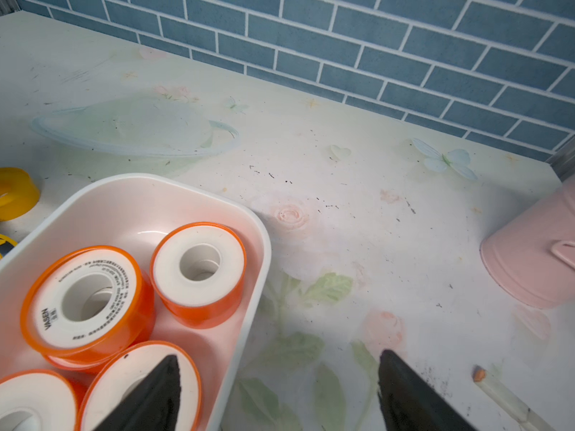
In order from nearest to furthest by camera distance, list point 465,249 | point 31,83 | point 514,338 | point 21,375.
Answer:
1. point 21,375
2. point 514,338
3. point 465,249
4. point 31,83

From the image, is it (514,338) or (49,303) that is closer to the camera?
(49,303)

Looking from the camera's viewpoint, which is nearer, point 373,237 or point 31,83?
point 373,237

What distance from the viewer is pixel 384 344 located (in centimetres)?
22.9

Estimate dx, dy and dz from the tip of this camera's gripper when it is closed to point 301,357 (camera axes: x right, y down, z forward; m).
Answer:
(0.017, 0.061, 0.115)

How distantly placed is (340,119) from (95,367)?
0.46 metres

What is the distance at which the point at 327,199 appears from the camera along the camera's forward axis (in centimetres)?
33.2

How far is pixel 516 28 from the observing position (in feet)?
1.32

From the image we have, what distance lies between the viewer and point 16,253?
149 millimetres

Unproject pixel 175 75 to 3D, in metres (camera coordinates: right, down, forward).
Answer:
(-0.215, -0.249, 0.458)

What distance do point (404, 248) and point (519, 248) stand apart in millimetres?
111

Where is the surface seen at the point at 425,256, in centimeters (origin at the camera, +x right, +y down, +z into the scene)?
(16.5, 4.6, 30.3)

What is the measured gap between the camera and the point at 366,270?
275 millimetres

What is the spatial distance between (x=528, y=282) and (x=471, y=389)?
133mm

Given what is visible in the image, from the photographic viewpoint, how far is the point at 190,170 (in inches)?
12.53

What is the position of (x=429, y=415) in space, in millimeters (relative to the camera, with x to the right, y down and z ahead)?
(37, 49, 64)

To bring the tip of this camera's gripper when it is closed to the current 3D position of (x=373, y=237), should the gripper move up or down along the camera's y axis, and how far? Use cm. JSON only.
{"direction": "up", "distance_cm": 2.8}

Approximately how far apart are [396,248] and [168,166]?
0.31 m

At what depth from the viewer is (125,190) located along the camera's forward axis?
0.21 meters

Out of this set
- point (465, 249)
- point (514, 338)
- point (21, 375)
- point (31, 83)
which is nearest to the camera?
point (21, 375)

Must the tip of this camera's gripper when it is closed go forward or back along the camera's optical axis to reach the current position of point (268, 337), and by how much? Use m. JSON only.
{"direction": "forward", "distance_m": 0.119}

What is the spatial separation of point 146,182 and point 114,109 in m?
0.24

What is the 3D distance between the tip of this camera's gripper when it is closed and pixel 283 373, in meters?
0.13

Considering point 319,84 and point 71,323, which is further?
point 319,84

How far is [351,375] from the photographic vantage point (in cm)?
20.8

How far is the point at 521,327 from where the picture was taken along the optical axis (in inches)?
10.60

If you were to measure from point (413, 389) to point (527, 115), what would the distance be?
0.61m
